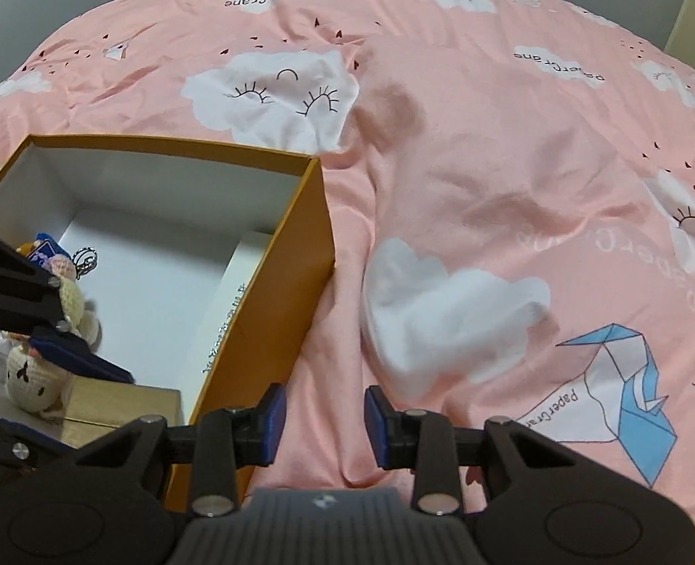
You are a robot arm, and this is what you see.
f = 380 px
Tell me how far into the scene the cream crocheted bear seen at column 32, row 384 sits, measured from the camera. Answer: The depth is 20.6 centimeters.
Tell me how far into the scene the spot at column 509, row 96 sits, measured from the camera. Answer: The depth is 29.0 centimeters.
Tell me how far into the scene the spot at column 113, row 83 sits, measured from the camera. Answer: The depth is 42.8 centimeters.
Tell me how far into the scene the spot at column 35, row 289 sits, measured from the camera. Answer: The depth is 14.6 centimeters.
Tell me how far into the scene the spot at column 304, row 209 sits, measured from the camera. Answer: The depth is 19.8 centimeters.
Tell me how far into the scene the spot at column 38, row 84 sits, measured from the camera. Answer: The depth is 39.6 centimeters.
